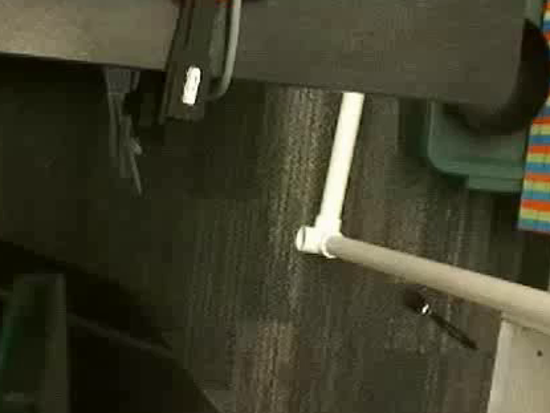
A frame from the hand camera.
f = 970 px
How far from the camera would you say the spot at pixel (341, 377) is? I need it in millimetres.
1545 mm
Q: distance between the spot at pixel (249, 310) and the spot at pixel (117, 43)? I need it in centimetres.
97.7 cm
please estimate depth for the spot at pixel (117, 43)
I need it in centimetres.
55.7 cm
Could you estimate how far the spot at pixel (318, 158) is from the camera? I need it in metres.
1.518 m
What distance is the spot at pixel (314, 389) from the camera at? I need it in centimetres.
153.4 cm
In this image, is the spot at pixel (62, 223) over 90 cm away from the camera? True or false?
true
